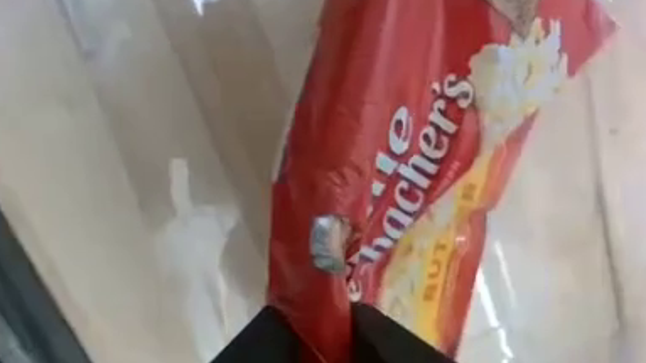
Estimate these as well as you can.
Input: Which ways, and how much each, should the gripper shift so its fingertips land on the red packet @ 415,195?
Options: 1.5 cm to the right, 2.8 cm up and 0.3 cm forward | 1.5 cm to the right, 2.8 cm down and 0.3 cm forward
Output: 1.5 cm to the right, 2.8 cm up and 0.3 cm forward
